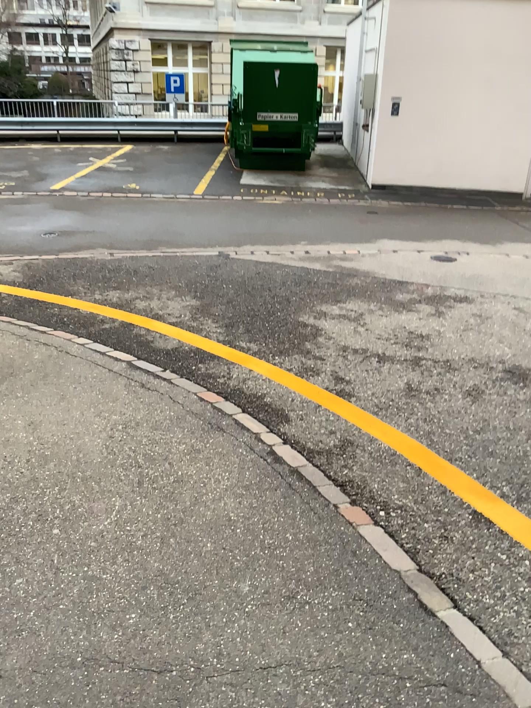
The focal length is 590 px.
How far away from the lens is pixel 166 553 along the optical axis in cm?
225

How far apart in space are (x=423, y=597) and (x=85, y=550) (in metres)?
1.26

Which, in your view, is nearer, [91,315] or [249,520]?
[249,520]

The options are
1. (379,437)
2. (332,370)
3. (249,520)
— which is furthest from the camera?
(332,370)

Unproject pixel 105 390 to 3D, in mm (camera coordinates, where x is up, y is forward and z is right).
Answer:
(-258, 3475, -940)

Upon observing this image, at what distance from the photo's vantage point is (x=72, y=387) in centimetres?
350

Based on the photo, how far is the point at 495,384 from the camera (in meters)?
3.75

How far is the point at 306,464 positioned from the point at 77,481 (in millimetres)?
1068

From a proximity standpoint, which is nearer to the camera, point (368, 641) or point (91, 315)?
point (368, 641)

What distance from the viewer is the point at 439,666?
1828 mm

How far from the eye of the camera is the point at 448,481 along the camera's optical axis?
9.09 feet

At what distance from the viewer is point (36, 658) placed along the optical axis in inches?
71.7

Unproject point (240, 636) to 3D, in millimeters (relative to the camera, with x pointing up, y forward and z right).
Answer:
(-942, 1913, -77)

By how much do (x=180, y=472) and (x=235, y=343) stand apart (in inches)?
66.1

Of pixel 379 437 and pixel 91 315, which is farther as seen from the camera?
pixel 91 315

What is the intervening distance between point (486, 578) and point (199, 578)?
1.07 meters

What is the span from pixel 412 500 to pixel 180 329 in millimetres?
2407

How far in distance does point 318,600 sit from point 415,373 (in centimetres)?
212

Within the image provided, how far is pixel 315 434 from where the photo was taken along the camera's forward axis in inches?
124

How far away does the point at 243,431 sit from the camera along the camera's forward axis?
3.11 meters

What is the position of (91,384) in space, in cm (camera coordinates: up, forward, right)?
(-23, 354, -104)

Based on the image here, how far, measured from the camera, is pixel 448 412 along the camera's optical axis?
3404mm

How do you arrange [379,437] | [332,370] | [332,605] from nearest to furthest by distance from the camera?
[332,605], [379,437], [332,370]
